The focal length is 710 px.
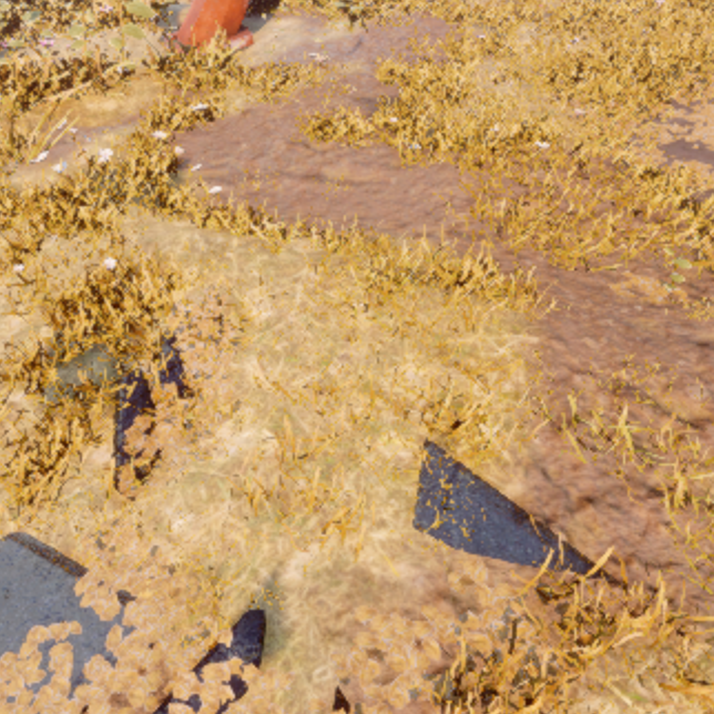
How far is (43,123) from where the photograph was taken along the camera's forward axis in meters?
12.2

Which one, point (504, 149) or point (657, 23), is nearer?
point (504, 149)

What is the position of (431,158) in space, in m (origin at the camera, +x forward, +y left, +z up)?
(10.98, -1.13, 3.12)

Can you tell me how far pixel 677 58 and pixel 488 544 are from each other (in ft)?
42.5

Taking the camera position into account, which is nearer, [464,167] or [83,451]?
[83,451]

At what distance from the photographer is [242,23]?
19290 millimetres

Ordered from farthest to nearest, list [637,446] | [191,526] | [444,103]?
[444,103] → [637,446] → [191,526]

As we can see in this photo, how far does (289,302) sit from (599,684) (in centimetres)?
438

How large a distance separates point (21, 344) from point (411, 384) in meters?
4.49

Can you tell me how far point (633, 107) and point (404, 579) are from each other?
1128 cm

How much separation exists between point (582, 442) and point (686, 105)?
9.93 m

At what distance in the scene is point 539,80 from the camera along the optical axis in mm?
13710

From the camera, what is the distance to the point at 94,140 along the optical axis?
1131 centimetres

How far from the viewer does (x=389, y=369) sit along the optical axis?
24.0 ft

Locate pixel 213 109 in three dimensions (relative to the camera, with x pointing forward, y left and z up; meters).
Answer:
(12.84, 2.74, 4.75)

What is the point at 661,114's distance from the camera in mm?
13495

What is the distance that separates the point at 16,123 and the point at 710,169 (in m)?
12.6

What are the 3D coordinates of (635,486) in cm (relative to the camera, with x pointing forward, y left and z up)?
(644, -218, -96)

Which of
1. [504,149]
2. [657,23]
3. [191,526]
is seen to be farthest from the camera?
[657,23]

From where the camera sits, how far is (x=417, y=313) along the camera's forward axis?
7.74 m

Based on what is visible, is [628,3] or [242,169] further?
[628,3]

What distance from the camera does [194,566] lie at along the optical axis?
5.96 m

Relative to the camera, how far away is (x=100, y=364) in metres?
7.67
